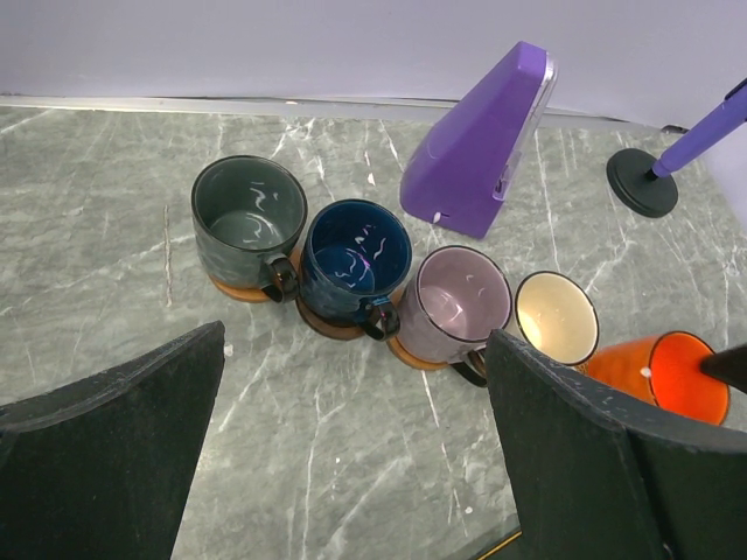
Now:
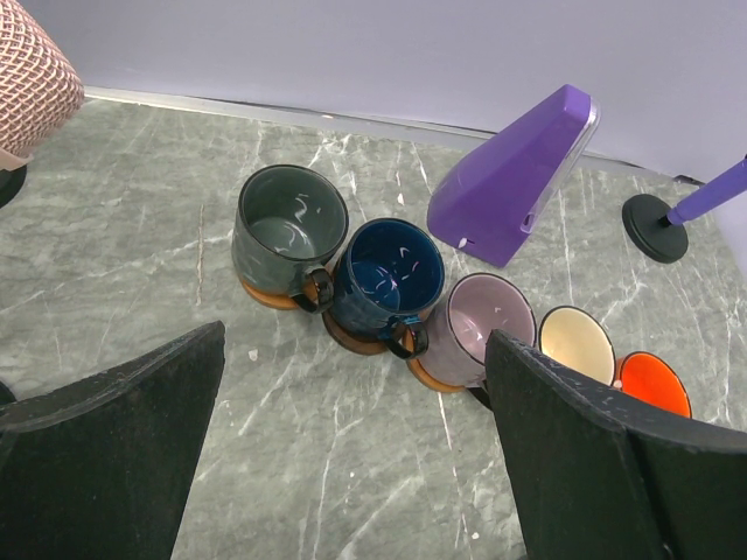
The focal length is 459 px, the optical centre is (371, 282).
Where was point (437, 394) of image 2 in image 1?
[420, 373]
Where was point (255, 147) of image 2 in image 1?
[216, 142]
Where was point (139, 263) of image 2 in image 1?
[106, 270]
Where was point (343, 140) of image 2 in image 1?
[308, 125]
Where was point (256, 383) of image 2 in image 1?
[233, 378]
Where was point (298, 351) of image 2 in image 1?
[274, 343]
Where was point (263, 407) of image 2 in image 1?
[242, 401]
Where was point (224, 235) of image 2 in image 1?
[191, 233]
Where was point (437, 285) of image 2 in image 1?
[405, 262]
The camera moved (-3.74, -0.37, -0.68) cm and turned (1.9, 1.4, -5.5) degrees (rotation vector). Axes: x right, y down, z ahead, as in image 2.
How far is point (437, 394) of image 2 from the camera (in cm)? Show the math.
Match in image 1: (420, 373)
Lens distortion: small
With the camera's turn undone = (420, 373) rotated by (-1.9, -1.4, 5.5) degrees = (399, 392)
Shift in x = 399 − 437 = -38 px
Pixels from centre = 399 − 371 = 28 px
Depth = (focal length × move right − pixels from centre × move ahead) / shift = (459 × (-3.74) − 28 × (-0.68)) / (-38) = (-1716.66 − (-19.04)) / (-38) = -1697.62 / (-38) = 44.7 cm
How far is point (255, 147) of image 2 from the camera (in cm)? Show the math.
Match in image 1: (216, 142)
Lens distortion: small
With the camera's turn undone = (216, 142) rotated by (-1.9, -1.4, 5.5) degrees = (218, 143)
Shift in x = 218 − 255 = -37 px
Pixels from centre = 218 − 371 = -153 px
Depth = (focal length × move right − pixels from centre × move ahead) / shift = (459 × (-3.74) − (-153) × (-0.68)) / (-37) = (-1716.66 − 104.04) / (-37) = -1820.7 / (-37) = 49.2 cm
